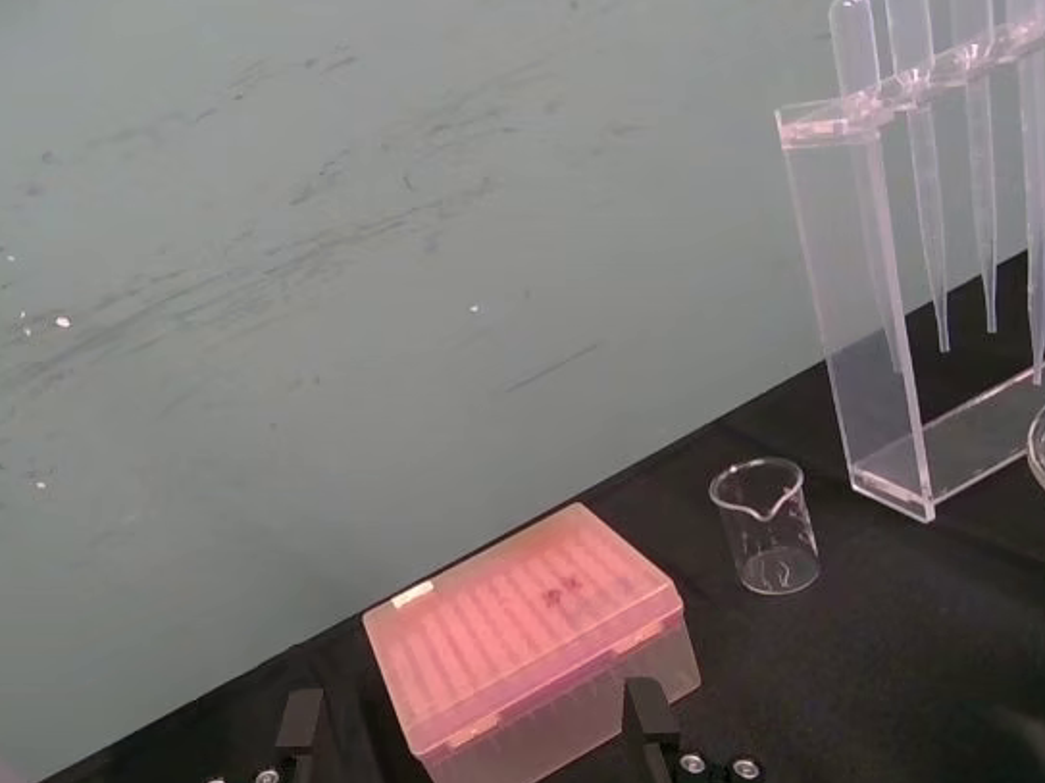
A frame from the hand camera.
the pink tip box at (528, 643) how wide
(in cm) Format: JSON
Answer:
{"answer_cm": 11.5}
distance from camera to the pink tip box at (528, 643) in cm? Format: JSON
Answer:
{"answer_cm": 29.6}
